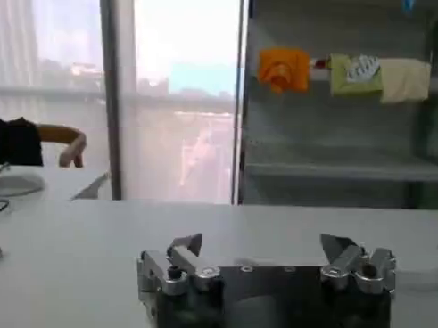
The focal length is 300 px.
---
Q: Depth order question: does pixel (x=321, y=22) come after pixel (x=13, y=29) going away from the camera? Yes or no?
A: no
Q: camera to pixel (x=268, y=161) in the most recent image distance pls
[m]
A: 1.16 metres
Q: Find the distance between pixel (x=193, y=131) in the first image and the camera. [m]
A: 1.69 metres
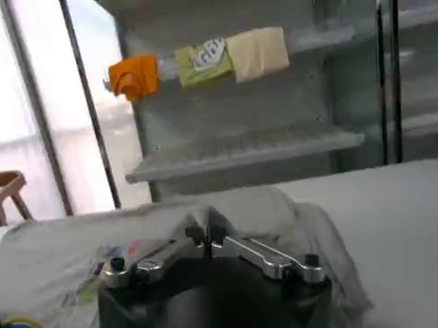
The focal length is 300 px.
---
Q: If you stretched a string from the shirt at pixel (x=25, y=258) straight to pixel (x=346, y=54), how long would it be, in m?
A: 1.20 metres
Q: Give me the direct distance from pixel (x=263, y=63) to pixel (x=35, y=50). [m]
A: 1.40 metres
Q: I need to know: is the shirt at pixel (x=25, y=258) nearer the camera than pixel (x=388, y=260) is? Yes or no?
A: no
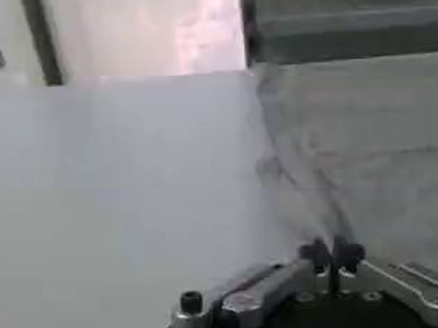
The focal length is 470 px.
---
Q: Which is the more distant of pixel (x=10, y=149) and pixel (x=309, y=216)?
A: pixel (x=10, y=149)
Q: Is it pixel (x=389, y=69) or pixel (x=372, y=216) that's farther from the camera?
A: pixel (x=389, y=69)
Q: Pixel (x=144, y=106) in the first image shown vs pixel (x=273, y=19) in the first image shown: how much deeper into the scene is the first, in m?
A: 0.32 metres
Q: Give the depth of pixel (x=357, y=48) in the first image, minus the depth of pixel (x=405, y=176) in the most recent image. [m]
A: 1.10 metres
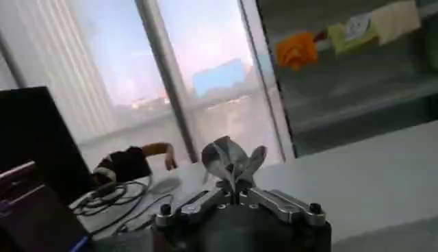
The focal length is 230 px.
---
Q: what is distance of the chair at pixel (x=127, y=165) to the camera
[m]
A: 1.61 metres
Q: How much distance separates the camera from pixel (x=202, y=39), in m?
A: 1.67 metres
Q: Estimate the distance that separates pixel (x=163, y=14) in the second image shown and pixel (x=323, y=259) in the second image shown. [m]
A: 1.38 metres
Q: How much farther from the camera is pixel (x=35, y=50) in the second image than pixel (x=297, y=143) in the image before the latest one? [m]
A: 1.31 metres
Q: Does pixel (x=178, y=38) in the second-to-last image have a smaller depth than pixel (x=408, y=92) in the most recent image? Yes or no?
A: no
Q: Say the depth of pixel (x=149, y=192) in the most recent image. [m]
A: 0.73 metres
